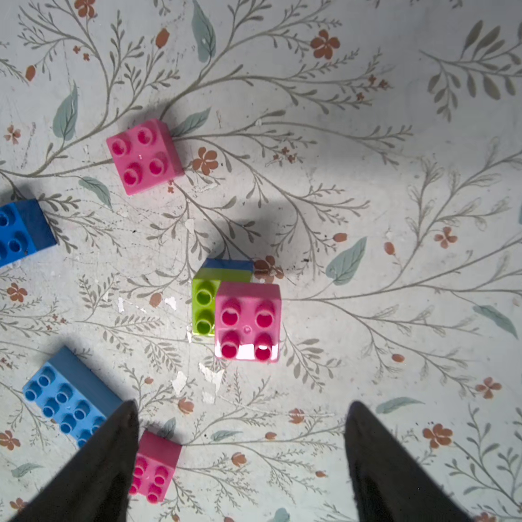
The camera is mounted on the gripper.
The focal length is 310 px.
Input: From the camera's view, which side of the gripper, right or left, is opposite the side the pink square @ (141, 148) is on?
[A] left
[B] right
Output: [B] right
Input: To spot the pink brick @ (156, 460) near the beginning of an edge-to-edge sweep of the photo, should the sweep begin at the right or left edge?
[A] left
[B] right
Output: [A] left
